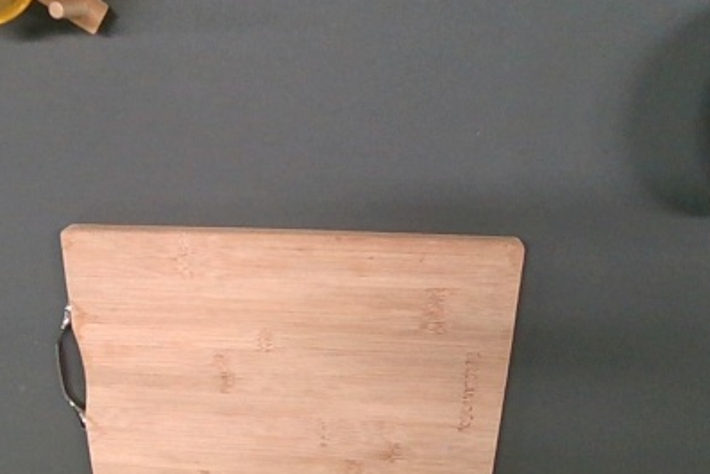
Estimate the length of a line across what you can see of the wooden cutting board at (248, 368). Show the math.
Physical size ≈ 32.3 cm
Edge pixels: (84, 361), (504, 379)
Apparent size = √((504 − 84)² + (379 − 361)²) = 420 px
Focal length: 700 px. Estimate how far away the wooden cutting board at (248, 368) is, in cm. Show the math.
Distance from the camera = focal length × physical size / apparent size = 700 × 32.3 / 420 = 53.8 cm
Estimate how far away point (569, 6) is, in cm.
42.7
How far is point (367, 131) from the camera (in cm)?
46.8
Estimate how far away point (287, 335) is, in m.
0.518
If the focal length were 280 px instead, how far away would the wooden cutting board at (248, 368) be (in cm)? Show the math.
Distance from the camera = focal length × physical size / apparent size = 280 × 32.3 / 420 = 21.5 cm
